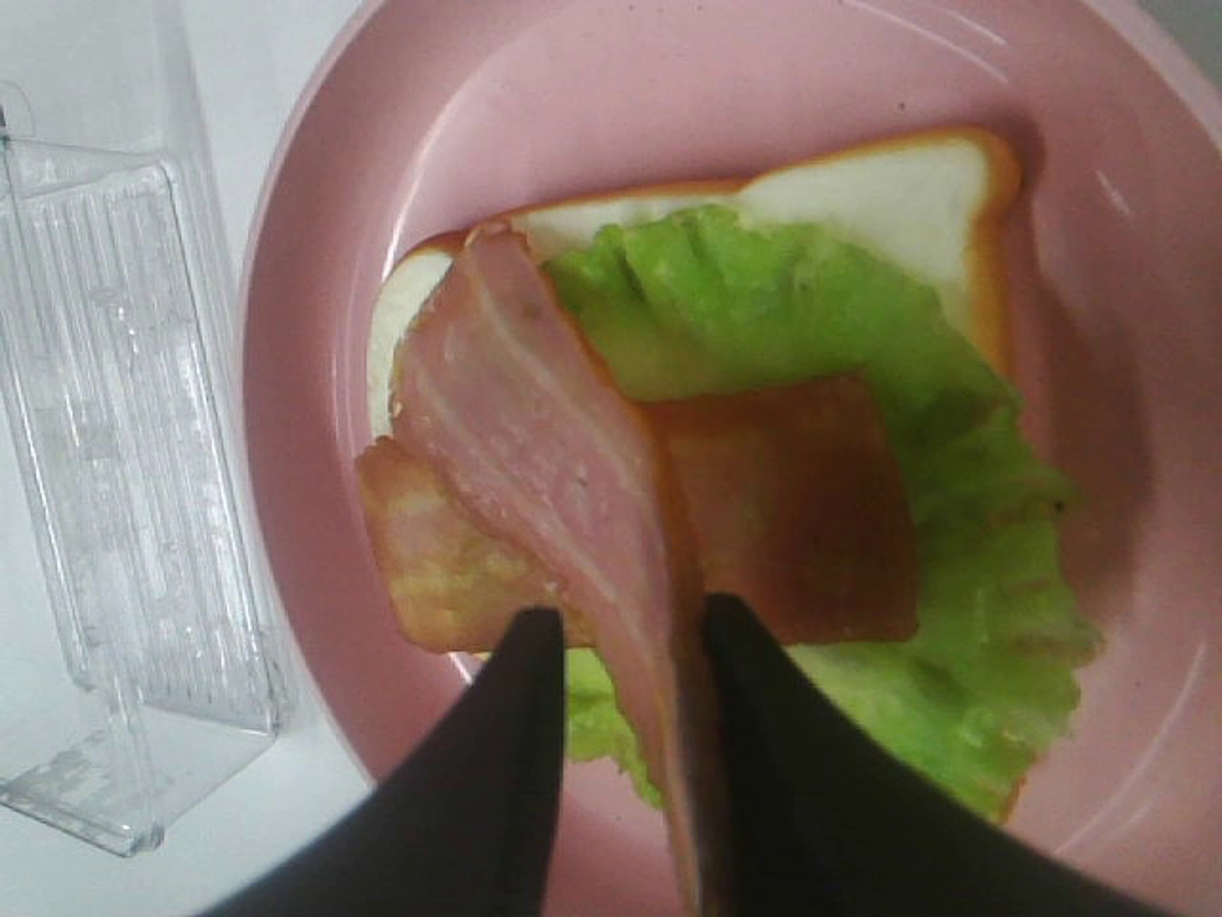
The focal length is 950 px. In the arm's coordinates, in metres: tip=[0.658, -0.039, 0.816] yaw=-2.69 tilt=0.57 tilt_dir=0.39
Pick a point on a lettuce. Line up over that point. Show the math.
Lettuce: at (802, 325)
Where the gripper would land: (737, 555)
Error right in the image ≈ 0.004 m
Error up in the image ≈ 0.036 m
Image right, in the arm's axes = (cos(yaw), sin(yaw)) = (cos(-2.69), sin(-2.69)) = (-0.900, -0.436)
Image up, in the arm's axes = (-sin(yaw), cos(yaw)) = (0.436, -0.900)
Move = error right * image right + error up * image up = 0.004 * (-0.900, -0.436) + 0.036 * (0.436, -0.900) = (0.012, -0.034) m
New position = tip + move = (0.658, -0.039) + (0.012, -0.034) = (0.670, -0.073) m
Length of the move = sqrt(0.012^2 + (-0.034)^2) = 0.036 m
Already lined up (within 0.02 m)? 0.036 >= 0.02, so no
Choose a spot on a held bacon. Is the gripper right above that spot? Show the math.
Held bacon: at (556, 461)
Where the gripper would land: (737, 555)
Error right in the image ≈ -0.015 m
Error up in the image ≈ 0.023 m
Image right, in the arm's axes = (cos(yaw), sin(yaw)) = (cos(-2.69), sin(-2.69)) = (-0.900, -0.436)
Image up, in the arm's axes = (-sin(yaw), cos(yaw)) = (0.436, -0.900)
Move = error right * image right + error up * image up = -0.015 * (-0.900, -0.436) + 0.023 * (0.436, -0.900) = (0.024, -0.014) m
New position = tip + move = (0.658, -0.039) + (0.024, -0.014) = (0.682, -0.053) m
Length of the move = sqrt(0.024^2 + (-0.014)^2) = 0.028 m
Lined up (within 0.02 m)? 0.028 >= 0.02, so no
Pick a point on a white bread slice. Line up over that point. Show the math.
White bread slice: at (869, 191)
Where the gripper would land: (737, 555)
Error right in the image ≈ 0.009 m
Error up in the image ≈ 0.056 m
Image right, in the arm's axes = (cos(yaw), sin(yaw)) = (cos(-2.69), sin(-2.69)) = (-0.900, -0.436)
Image up, in the arm's axes = (-sin(yaw), cos(yaw)) = (0.436, -0.900)
Move = error right * image right + error up * image up = 0.009 * (-0.900, -0.436) + 0.056 * (0.436, -0.900) = (0.016, -0.054) m
New position = tip + move = (0.658, -0.039) + (0.016, -0.054) = (0.674, -0.093) m
Length of the move = sqrt(0.016^2 + (-0.054)^2) = 0.056 m
Already lined up (within 0.02 m)? 0.056 >= 0.02, so no
